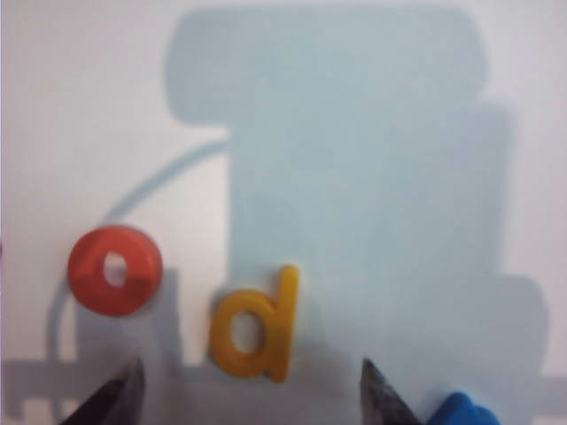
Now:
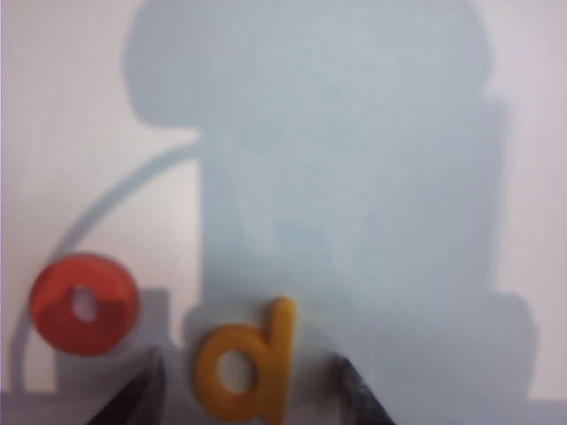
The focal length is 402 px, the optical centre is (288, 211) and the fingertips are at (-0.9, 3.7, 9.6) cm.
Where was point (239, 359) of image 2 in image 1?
[249, 319]
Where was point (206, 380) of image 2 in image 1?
[219, 339]
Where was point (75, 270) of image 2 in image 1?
[110, 238]
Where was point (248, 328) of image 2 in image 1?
[258, 292]
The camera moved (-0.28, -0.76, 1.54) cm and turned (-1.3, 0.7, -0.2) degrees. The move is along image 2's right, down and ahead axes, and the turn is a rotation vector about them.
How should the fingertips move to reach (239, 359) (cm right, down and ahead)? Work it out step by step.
In image 1: (249, 319)
Lens distortion: small
With the camera's turn undone = (249, 319) rotated by (1.3, -0.7, 0.2) degrees = (244, 309)
Parallax in y = 309 - 359 = -50 px
Pixels from centre = 309 - 211 = 98 px
Depth = (focal length * move down - pixels from centre * move ahead) / parallax = (402 * (-0.76) - 98 * 1.54) / (-50) = (-305.52 - 150.92) / (-50) = -456.44 / (-50) = 9.1 cm
Right of the camera = (x - centre x) * depth / focal length = (239 - 288) * 9.1 / 402 = -1.1 cm
Down from the camera = (y - centre y) * depth / focal length = (359 - 211) * 9.1 / 402 = 3.4 cm
Offset = (right, down, depth) - fingertips = (-1.1, 3.4, 9.1) - (-0.9, 3.7, 9.6) = (-0.2, -0.3, -0.5) cm
Would the fingertips close on that exact spot? yes
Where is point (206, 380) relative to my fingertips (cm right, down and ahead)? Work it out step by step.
In image 1: (219, 339)
Lens distortion: small
With the camera's turn undone = (219, 339) rotated by (1.3, -0.7, 0.2) degrees = (214, 329)
Parallax in y = 329 - 380 = -51 px
Pixels from centre = 329 - 211 = 118 px
Depth = (focal length * move down - pixels from centre * move ahead) / parallax = (402 * (-0.76) - 118 * 1.54) / (-51) = (-305.52 - 181.72) / (-51) = -487.24 / (-51) = 9.6 cm
Right of the camera = (x - centre x) * depth / focal length = (206 - 288) * 9.6 / 402 = -2.0 cm
Down from the camera = (y - centre y) * depth / focal length = (380 - 211) * 9.6 / 402 = 4.0 cm
Offset = (right, down, depth) - fingertips = (-2.0, 4.0, 9.6) - (-0.9, 3.7, 9.6) = (-1.1, 0.3, 0.0) cm
Would the fingertips close on that exact spot? yes
